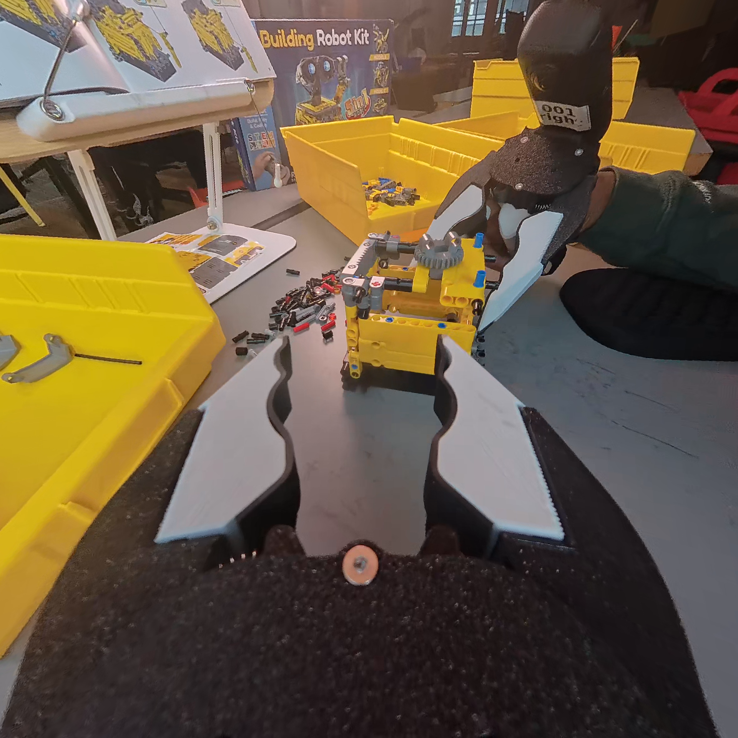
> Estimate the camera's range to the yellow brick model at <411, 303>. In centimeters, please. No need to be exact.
21 centimeters
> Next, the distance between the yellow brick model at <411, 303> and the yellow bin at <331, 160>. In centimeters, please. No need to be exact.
28 centimeters
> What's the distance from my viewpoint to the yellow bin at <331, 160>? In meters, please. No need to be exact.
0.37 meters
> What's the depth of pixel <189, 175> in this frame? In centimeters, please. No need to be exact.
221 centimeters
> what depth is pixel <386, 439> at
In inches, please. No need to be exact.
8 inches
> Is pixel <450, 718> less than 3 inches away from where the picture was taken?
Yes
